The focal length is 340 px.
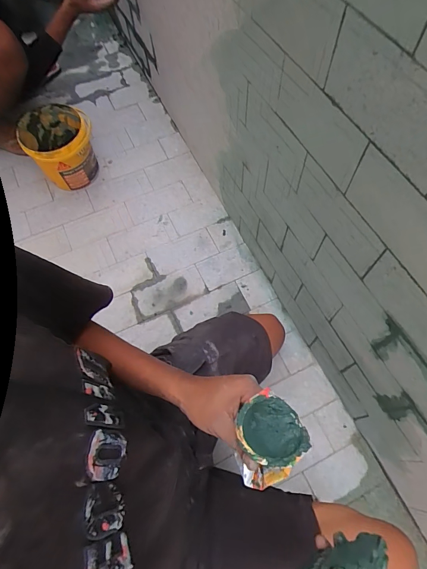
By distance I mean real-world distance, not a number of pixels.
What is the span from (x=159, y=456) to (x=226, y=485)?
0.264m

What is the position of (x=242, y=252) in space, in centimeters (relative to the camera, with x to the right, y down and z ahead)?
(9.0, -10.2, 107.7)

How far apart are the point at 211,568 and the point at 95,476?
1.201 feet

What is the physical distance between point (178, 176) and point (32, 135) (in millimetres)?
504

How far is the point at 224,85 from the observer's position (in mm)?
748

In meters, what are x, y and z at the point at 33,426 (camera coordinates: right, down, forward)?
(-0.121, 0.095, 0.230)

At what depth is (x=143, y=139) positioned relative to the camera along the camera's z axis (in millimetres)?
1316

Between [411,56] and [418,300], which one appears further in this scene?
[418,300]

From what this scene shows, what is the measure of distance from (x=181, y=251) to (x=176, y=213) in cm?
15.7

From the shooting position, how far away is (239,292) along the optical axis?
101.1 centimetres

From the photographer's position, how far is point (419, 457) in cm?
63.5

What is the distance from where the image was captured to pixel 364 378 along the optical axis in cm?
71.4

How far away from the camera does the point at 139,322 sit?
0.986 meters

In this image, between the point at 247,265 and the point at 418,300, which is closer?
the point at 418,300

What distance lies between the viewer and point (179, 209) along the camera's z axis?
117.7 cm

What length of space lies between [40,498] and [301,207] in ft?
1.900

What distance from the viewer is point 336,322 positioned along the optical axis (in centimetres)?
70.9

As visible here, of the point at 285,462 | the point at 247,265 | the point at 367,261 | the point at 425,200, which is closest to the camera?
the point at 285,462

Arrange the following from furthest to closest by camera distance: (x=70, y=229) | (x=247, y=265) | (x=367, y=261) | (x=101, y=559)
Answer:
1. (x=70, y=229)
2. (x=247, y=265)
3. (x=367, y=261)
4. (x=101, y=559)

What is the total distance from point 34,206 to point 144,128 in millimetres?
525

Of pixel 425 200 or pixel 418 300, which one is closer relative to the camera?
pixel 425 200

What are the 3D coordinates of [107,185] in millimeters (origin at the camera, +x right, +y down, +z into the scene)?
(-388, -362, 1256)

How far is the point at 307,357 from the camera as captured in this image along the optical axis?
93.5 cm
